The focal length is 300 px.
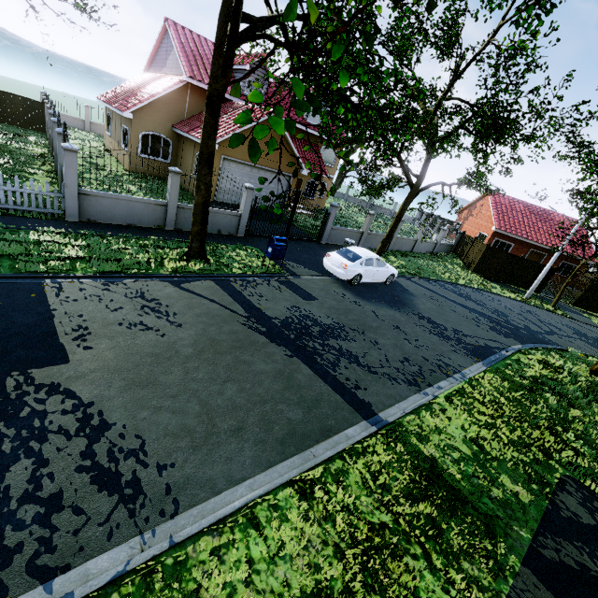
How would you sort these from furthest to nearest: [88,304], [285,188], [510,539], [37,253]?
[285,188]
[37,253]
[88,304]
[510,539]

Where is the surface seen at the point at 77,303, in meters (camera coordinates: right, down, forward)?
(-5.21, 0.10, 7.02)

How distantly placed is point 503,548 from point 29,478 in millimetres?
6908

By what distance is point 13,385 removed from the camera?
4.79 metres

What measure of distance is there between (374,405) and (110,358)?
5.73m

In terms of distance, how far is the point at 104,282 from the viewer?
812cm

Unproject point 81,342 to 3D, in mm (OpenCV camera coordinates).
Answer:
(-4362, 872, 6004)

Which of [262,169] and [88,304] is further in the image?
[262,169]

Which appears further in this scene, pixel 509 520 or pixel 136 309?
pixel 136 309

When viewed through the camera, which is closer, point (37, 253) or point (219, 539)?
point (219, 539)

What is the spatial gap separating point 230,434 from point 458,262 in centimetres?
2793

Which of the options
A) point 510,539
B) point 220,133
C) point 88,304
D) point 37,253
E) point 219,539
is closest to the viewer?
point 219,539

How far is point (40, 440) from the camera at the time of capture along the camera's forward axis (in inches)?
166

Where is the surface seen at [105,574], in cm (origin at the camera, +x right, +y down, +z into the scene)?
(-209, 297, 323)

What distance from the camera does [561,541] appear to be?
16.9ft

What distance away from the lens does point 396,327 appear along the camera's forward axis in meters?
11.2

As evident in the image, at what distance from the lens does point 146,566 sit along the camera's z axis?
3.41 metres

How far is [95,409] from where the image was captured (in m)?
4.86

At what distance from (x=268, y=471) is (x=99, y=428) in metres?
2.71

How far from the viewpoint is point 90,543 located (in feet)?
11.3

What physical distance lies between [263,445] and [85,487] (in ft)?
8.29

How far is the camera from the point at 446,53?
15.5 metres

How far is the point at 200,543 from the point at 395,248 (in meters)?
23.5
